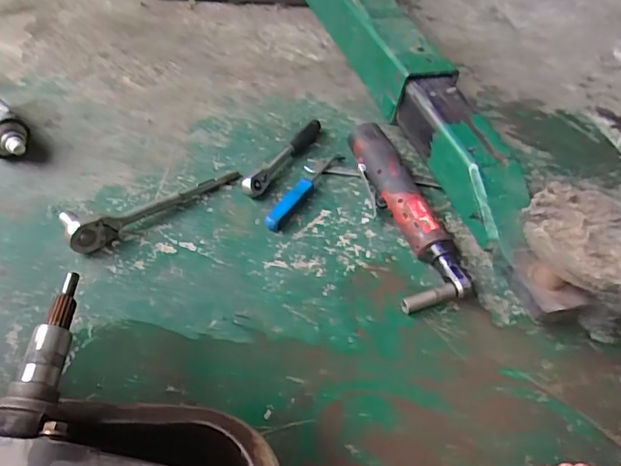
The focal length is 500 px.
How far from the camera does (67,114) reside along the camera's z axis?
2.469 ft

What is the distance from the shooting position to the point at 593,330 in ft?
1.98

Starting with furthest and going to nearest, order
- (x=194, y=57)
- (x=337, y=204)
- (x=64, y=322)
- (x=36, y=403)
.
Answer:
(x=194, y=57) → (x=337, y=204) → (x=64, y=322) → (x=36, y=403)

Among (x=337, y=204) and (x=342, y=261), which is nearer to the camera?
(x=342, y=261)

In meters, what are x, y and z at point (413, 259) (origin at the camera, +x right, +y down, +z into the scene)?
(0.132, 0.034, 0.643)

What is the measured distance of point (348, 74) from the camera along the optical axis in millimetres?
922

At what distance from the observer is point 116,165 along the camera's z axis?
69.4 centimetres

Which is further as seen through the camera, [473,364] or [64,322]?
[473,364]

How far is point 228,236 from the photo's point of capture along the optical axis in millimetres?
628

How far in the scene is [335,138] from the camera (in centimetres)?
79.7

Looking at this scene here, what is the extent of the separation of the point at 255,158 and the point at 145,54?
12.75 inches

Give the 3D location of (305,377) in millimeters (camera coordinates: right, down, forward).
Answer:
(-6, 149, 510)

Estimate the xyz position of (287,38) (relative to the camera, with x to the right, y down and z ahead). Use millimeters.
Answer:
(-46, -386, 982)

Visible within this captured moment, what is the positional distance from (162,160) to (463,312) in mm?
457

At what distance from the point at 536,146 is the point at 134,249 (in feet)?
2.17

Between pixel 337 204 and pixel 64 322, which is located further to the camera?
pixel 337 204

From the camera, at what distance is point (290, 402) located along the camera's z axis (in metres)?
0.49

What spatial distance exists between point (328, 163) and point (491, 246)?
0.27 meters

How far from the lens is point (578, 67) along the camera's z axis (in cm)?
105.6

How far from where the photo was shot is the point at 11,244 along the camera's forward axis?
0.58 metres

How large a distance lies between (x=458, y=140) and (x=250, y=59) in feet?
1.58

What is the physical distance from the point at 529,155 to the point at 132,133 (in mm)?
632

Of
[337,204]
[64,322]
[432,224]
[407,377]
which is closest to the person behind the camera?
[64,322]
